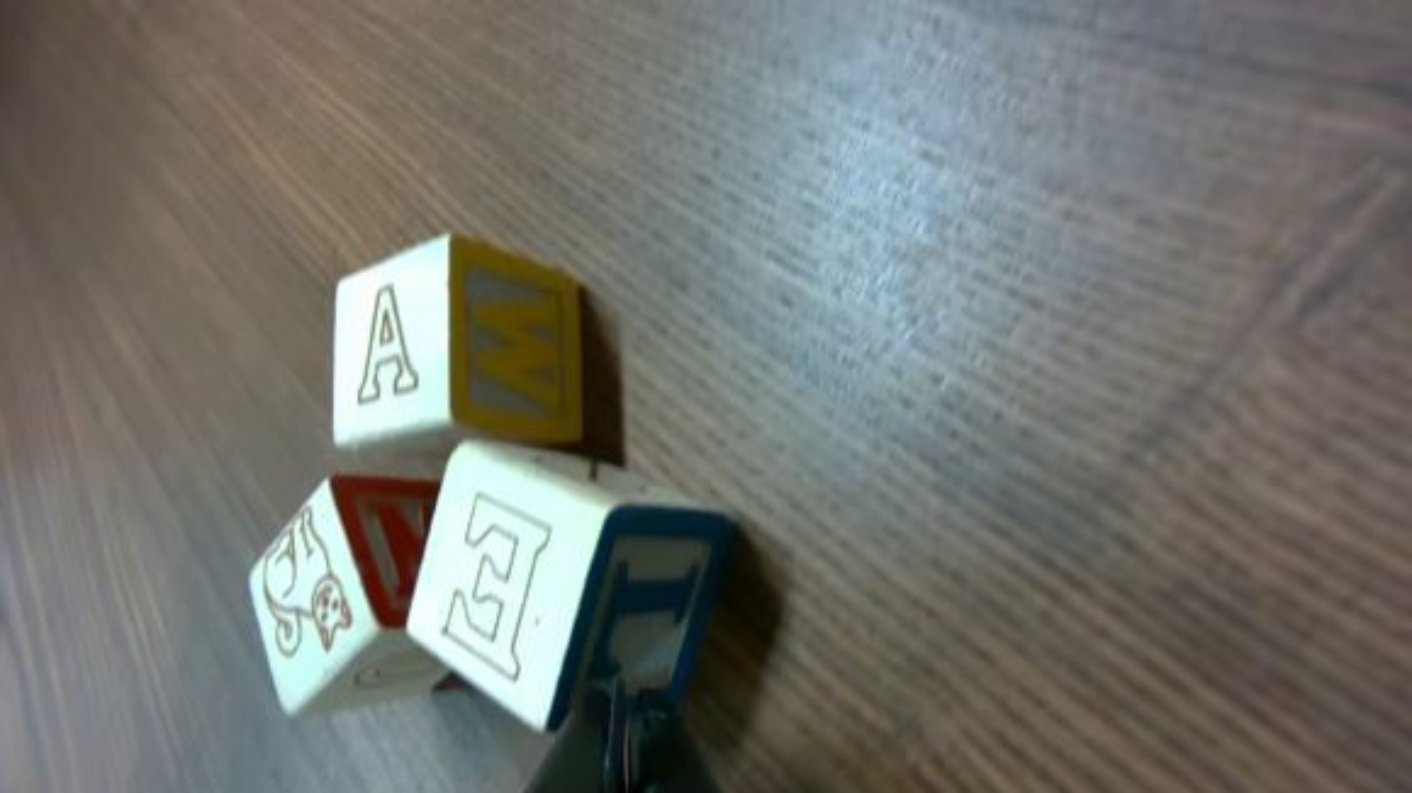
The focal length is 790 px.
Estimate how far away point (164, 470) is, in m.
0.242
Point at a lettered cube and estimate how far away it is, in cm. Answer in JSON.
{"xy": [332, 580], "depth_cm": 12.5}
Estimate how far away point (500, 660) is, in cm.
10.2
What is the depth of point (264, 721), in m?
0.191
